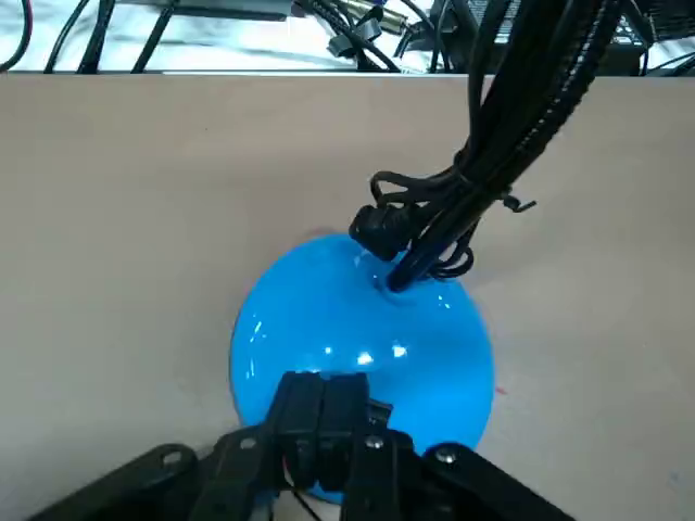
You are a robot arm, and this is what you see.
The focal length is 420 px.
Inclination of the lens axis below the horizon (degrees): 62
